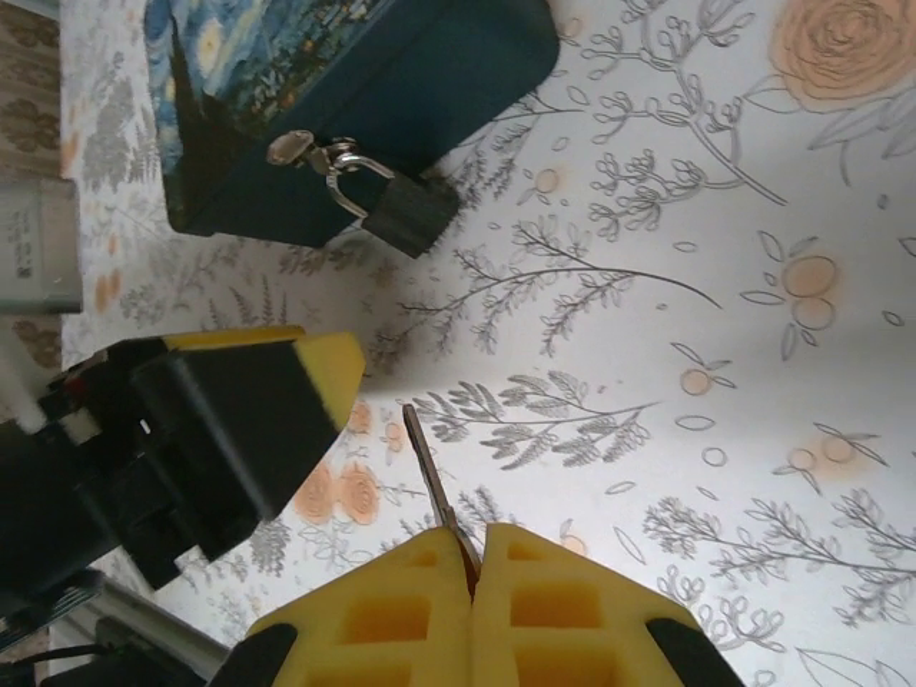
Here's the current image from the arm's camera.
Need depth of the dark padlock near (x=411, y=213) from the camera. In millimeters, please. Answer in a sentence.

Seen from the camera, the dark padlock near (x=411, y=213) lies at a depth of 226 millimeters.

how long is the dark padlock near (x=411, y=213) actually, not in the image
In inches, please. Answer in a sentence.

At full length, the dark padlock near (x=411, y=213) measures close to 2.0 inches.

